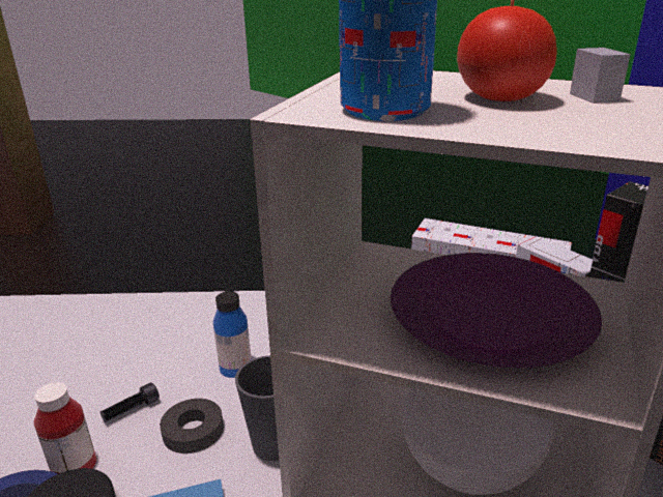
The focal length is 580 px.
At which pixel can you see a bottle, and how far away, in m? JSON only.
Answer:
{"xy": [62, 430], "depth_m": 0.619}

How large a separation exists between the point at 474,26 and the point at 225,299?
18.41 inches

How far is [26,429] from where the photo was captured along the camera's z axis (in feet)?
2.37

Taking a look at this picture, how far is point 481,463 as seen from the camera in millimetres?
634

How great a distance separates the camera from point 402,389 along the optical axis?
2.457ft

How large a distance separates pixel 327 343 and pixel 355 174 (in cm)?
20.1

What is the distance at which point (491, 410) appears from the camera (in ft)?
2.21

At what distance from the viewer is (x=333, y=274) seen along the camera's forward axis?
0.61 meters

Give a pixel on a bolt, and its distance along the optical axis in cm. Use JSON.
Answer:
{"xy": [131, 402], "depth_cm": 73.3}

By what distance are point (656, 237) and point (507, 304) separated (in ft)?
0.48

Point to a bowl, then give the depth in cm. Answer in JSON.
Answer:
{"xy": [473, 442], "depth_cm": 66.1}

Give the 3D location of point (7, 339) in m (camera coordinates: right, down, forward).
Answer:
(-0.475, 0.133, 0.887)

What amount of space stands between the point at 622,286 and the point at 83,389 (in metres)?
0.67

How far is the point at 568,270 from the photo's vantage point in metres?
0.65

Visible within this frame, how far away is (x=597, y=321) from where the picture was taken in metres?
0.50

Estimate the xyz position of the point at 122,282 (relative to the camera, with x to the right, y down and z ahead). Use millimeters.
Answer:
(-911, 148, 2609)

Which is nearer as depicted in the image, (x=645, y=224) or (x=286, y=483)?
(x=645, y=224)

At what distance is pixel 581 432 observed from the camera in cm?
67.4
